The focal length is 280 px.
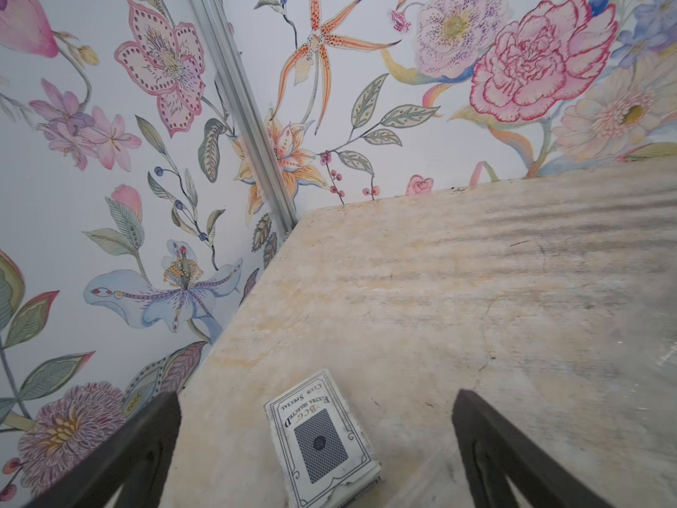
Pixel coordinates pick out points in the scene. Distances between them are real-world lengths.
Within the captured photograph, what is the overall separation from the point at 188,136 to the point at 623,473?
53.0 centimetres

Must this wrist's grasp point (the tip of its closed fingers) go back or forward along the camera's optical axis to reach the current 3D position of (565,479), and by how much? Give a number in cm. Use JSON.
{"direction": "back", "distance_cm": 3.1}

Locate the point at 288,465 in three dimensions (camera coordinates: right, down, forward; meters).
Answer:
(-0.036, 0.141, 0.205)

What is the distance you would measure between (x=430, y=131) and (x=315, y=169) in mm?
217

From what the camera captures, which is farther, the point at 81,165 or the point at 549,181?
the point at 549,181

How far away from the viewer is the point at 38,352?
0.248 m

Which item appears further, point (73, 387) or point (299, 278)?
point (299, 278)

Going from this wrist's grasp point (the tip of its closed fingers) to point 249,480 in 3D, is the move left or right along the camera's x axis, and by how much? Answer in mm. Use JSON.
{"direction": "left", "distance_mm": 62}

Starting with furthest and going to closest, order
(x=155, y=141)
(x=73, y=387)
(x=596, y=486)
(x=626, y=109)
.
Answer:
(x=626, y=109) > (x=155, y=141) > (x=73, y=387) > (x=596, y=486)

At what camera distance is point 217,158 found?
17.97 inches

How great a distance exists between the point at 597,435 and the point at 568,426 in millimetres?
14

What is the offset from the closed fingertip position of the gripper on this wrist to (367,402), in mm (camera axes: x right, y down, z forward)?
(31, 69, 151)

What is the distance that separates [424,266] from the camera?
36.8 centimetres

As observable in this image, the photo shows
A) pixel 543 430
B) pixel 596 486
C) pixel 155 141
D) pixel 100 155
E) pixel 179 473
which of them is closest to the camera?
pixel 596 486

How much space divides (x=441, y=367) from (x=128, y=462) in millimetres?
238

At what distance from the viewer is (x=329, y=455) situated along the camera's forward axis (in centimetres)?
20.3

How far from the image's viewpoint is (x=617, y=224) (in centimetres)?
33.9

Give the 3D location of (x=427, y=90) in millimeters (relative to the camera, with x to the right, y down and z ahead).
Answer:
(134, -236, 444)

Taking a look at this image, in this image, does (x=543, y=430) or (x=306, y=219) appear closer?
(x=543, y=430)

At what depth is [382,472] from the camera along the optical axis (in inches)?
8.06

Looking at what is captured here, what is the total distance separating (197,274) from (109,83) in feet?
0.801

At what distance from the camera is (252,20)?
0.445 m

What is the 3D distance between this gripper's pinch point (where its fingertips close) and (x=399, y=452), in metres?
0.152

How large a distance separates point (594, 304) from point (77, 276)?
1.636 ft

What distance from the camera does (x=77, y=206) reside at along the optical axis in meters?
0.278

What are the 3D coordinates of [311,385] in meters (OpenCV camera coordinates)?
(-0.025, 0.108, 0.251)

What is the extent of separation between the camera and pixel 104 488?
0.061 metres
